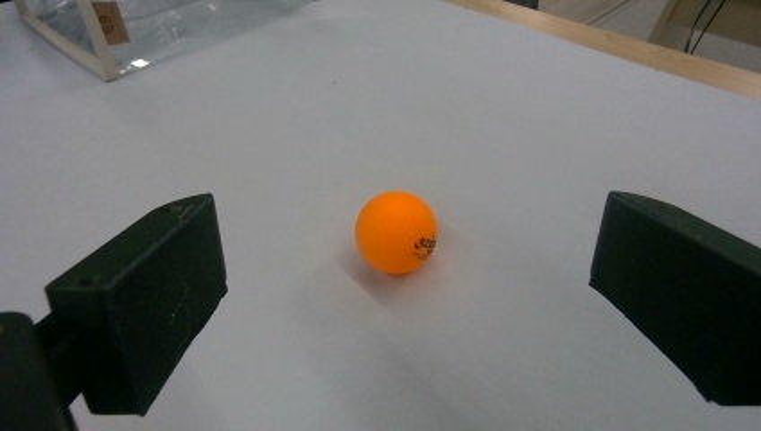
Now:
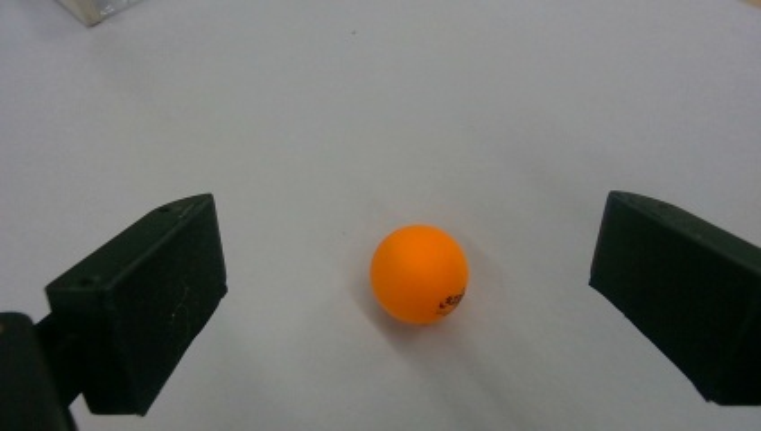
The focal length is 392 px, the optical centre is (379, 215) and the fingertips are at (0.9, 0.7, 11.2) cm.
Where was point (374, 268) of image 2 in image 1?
[357, 226]
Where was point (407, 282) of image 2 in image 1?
[386, 229]
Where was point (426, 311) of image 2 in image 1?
[403, 253]
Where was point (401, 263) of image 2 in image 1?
[379, 217]
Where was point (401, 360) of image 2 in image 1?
[383, 310]
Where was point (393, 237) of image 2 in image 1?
[373, 201]
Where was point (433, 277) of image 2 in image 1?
[407, 225]
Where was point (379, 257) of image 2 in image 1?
[361, 217]
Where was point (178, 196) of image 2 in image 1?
[178, 197]
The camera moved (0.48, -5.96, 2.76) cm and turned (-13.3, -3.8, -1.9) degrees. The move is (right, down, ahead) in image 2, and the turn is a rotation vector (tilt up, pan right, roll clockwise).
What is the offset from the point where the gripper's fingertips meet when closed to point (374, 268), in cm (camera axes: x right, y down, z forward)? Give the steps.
Same point in image 1: (357, 226)
Lens distortion: small
Without the rotation = (357, 226) rotated by (13.3, 3.8, 1.9) degrees = (384, 134)
Shift in y = 134 − 268 = -134 px
Pixels from centre = 134 − 215 = -81 px
Depth = (focal length × move down − pixels from centre × move ahead) / shift = (392 × (-5.96) − (-81) × 2.76) / (-134) = (-2336.32 − (-223.56)) / (-134) = -2112.76 / (-134) = 15.8 cm
Right of the camera = (x − centre x) × depth / focal length = (374 − 379) × 15.8 / 392 = -0.2 cm
Down from the camera = (y − centre y) × depth / focal length = (268 − 215) × 15.8 / 392 = 2.1 cm
From the fingertips = (right, down, depth) − fingertips = (-0.2, 2.1, 15.8) − (0.9, 0.7, 11.2) = (-1.1, 1.4, 4.6) cm
Would closing now pinch that exact spot? no
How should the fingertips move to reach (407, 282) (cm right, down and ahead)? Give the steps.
Same point in image 1: (386, 229)
Lens distortion: small
Without the rotation = (386, 229) rotated by (13.3, 3.8, 1.9) degrees = (414, 138)
Shift in y = 138 − 282 = -144 px
Pixels from centre = 138 − 215 = -77 px
Depth = (focal length × move down − pixels from centre × move ahead) / shift = (392 × (-5.96) − (-77) × 2.76) / (-144) = (-2336.32 − (-212.52)) / (-144) = -2123.8 / (-144) = 14.7 cm
Right of the camera = (x − centre x) × depth / focal length = (407 − 379) × 14.7 / 392 = 1.0 cm
Down from the camera = (y − centre y) × depth / focal length = (282 − 215) × 14.7 / 392 = 2.5 cm
From the fingertips = (right, down, depth) − fingertips = (1.0, 2.5, 14.7) − (0.9, 0.7, 11.2) = (0.1, 1.8, 3.5) cm
Would closing now pinch that exact spot? no
